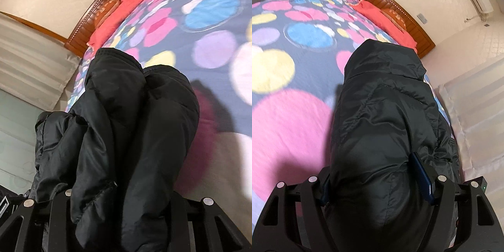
Input: distance from camera to the pleated cream curtain near x=23, y=51, in m?
Output: ~1.40 m
Input: What's the distance between the point at x=62, y=37 and the pleated cream curtain near x=23, y=51, in m?
Output: ~0.61 m
Input: What depth does the camera see the point at x=144, y=97 at, in m?
Output: ~0.09 m
Input: How far off is the point at x=205, y=109 from the point at x=68, y=15, in m?
Output: ~1.88 m
Input: So how far away from us is the point at x=205, y=109 in this picture, in m?
Output: ~0.13 m
Input: whats closer to the camera the point at x=26, y=158 or the point at x=207, y=138
Output: the point at x=207, y=138
Input: The point at x=68, y=15 or the point at x=62, y=37: which one is farther away from the camera?
Output: the point at x=62, y=37
